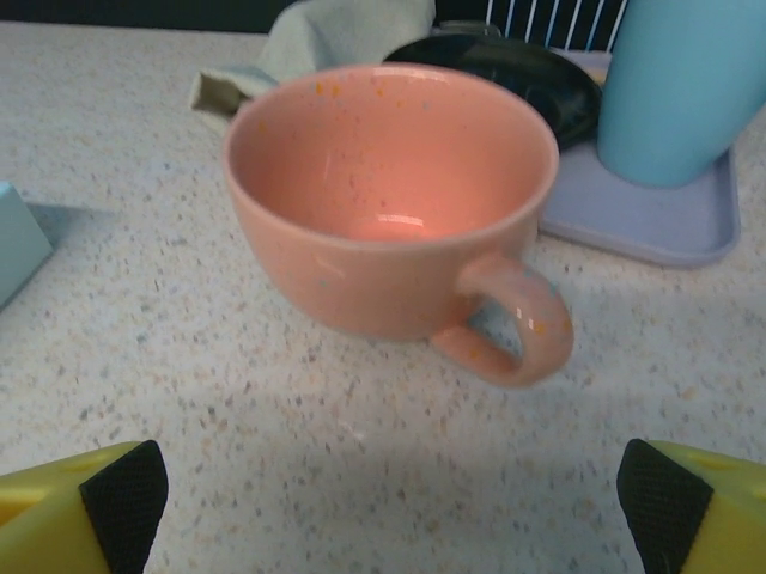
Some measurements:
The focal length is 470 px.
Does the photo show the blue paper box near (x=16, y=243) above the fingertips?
Yes.
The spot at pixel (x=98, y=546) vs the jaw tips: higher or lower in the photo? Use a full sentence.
The spot at pixel (x=98, y=546) is lower in the photo.
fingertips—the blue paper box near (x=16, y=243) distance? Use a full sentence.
Distance from the claw tips to the blue paper box near (x=16, y=243) is estimated at 8.4 in.
